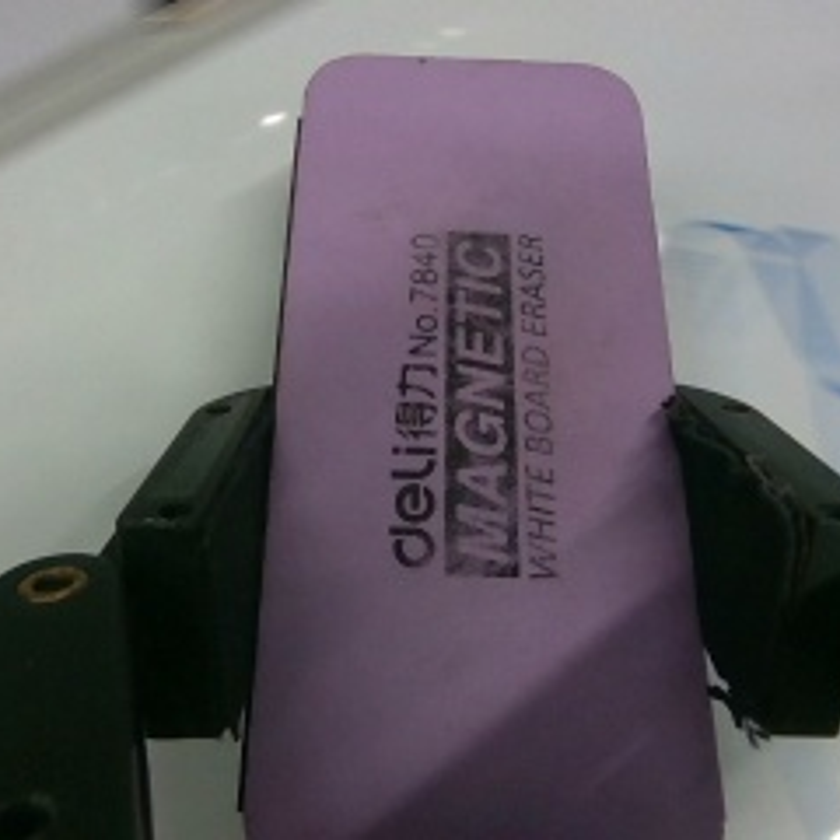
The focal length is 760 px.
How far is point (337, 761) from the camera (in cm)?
7.3
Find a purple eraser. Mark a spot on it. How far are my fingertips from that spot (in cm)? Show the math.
Where the fingertips would meet: at (464, 464), depth ~ 11.2 cm
Purple eraser: at (481, 708), depth ~ 7.5 cm
Forward = object depth - fingertip depth = 7.5 - 11.2 = -3.7 cm
Right of the fingertips ~ -0.2 cm
Down from the fingertips ~ 2.2 cm
Distance = sqrt(forward**2 + right**2 + down**2) = sqrt((-3.7)**2 + (-0.2)**2 + 2.2**2) = 4.3 cm
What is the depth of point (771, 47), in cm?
15.1
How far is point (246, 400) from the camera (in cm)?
8.7
